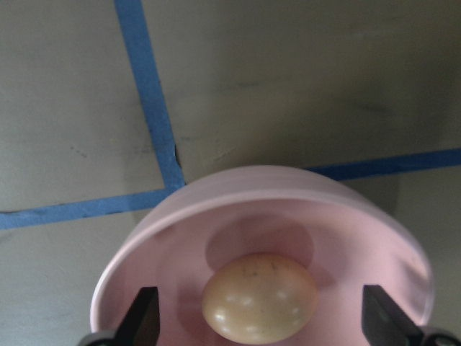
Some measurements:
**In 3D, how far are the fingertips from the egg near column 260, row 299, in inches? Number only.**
0.3

